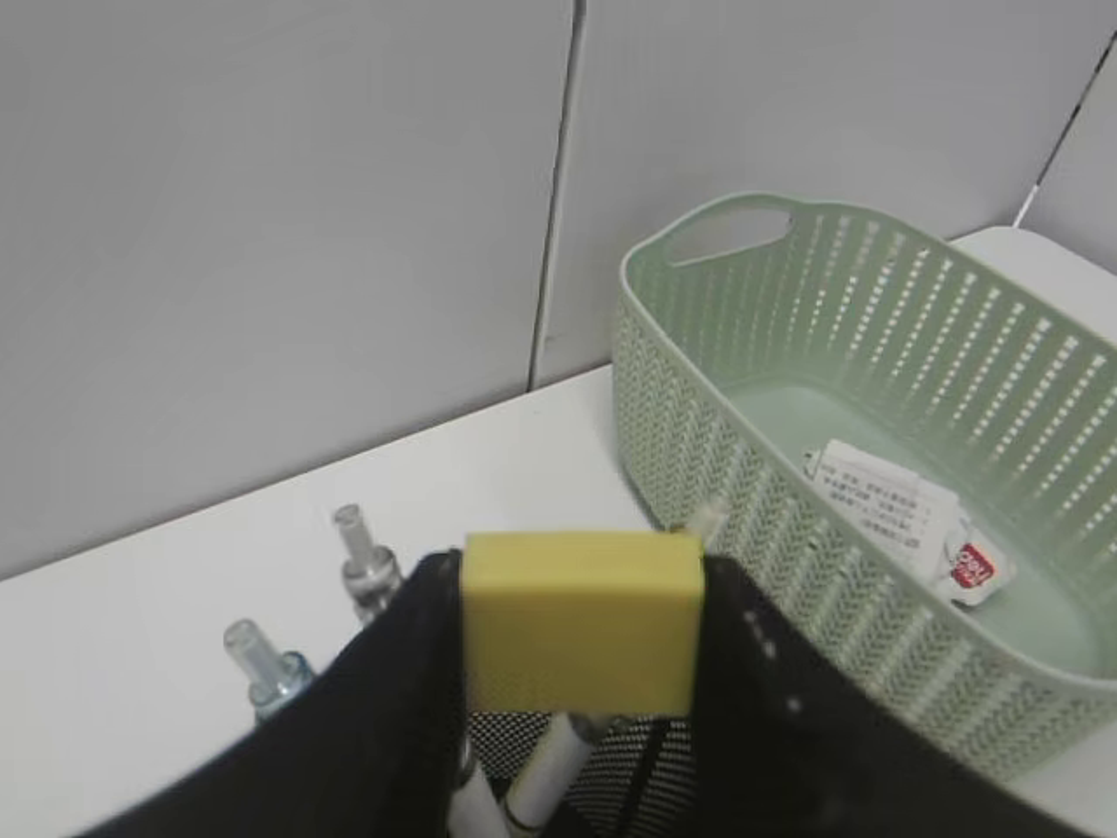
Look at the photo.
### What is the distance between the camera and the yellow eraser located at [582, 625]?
0.107 meters

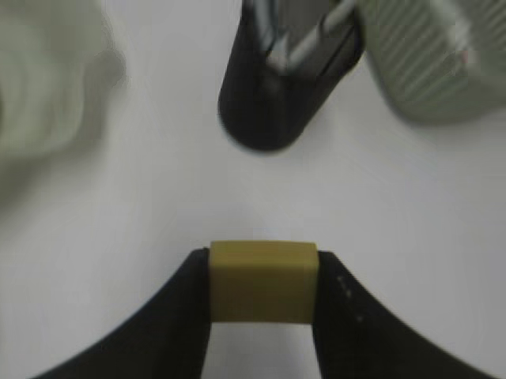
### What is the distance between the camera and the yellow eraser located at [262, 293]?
0.107 meters

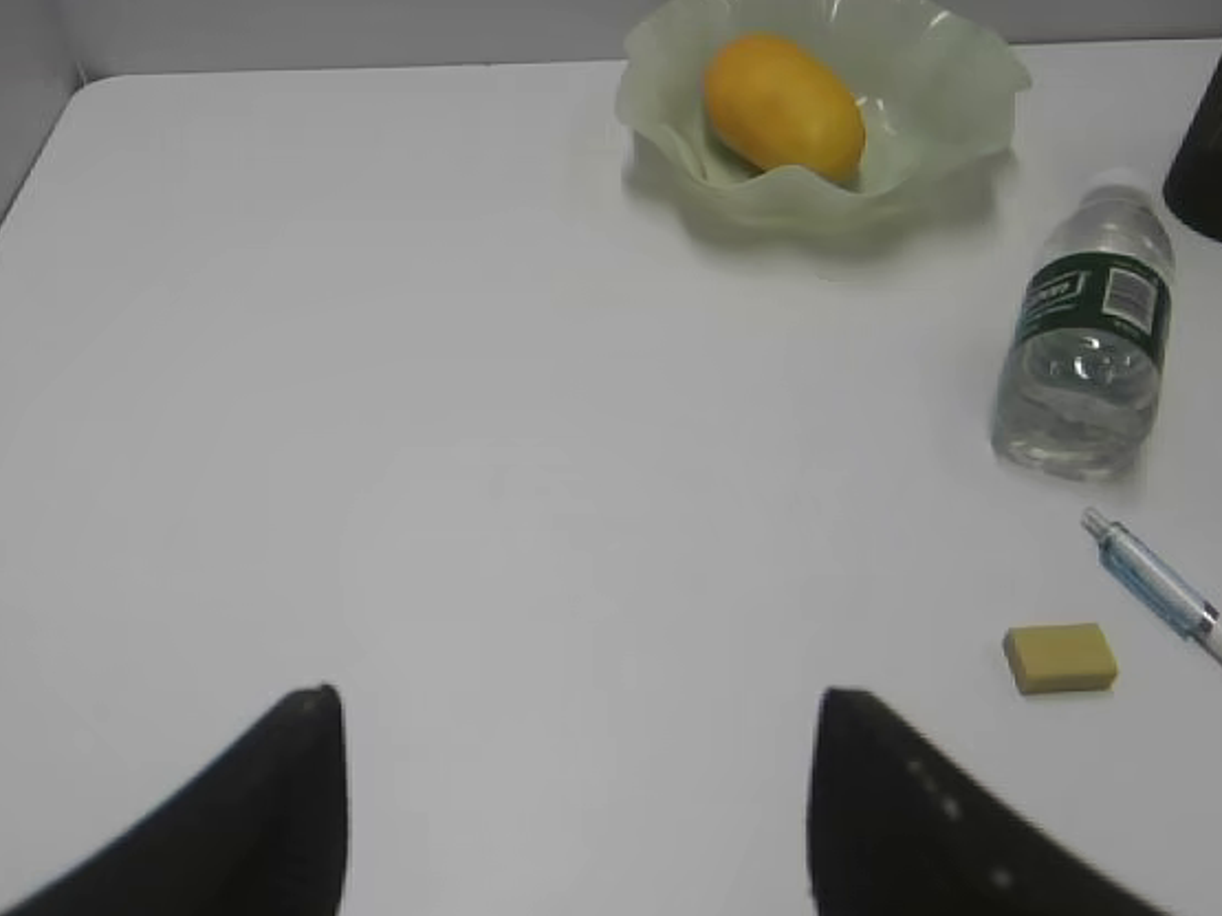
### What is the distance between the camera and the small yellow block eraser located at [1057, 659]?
0.382 meters

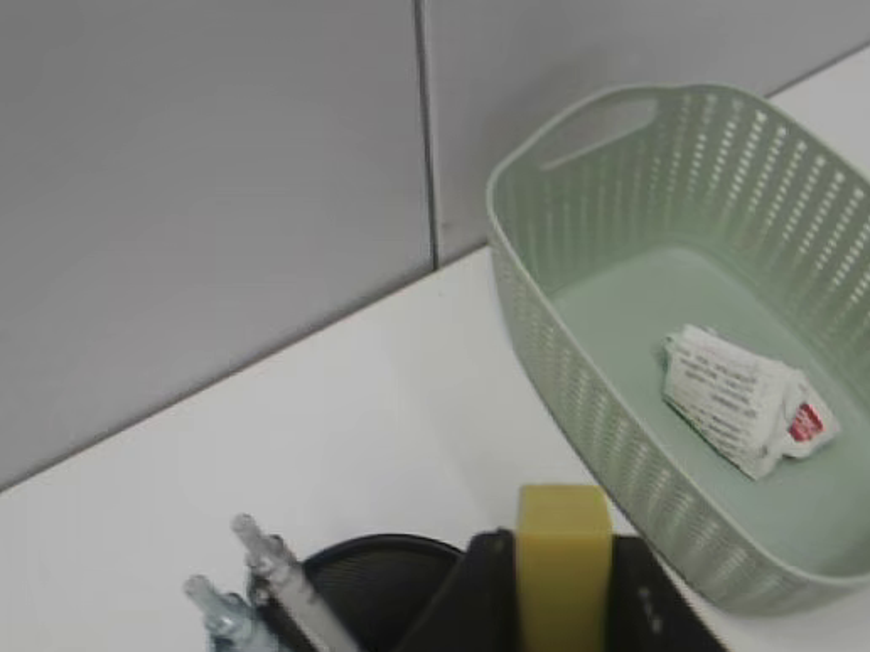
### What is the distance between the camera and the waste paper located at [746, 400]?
0.355 meters

